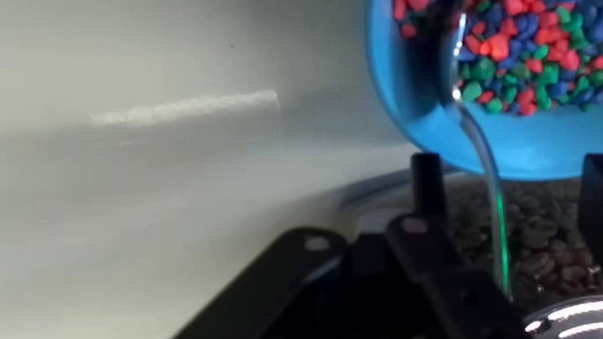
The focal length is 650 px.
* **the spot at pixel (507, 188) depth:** 271 mm.
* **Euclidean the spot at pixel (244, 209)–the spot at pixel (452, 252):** 214 mm.
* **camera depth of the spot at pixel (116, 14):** 224 mm.
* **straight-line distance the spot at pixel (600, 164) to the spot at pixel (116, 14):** 161 mm.
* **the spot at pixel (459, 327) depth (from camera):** 89 mm.
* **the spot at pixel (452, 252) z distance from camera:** 117 mm.
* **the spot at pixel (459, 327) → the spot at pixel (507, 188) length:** 194 mm.
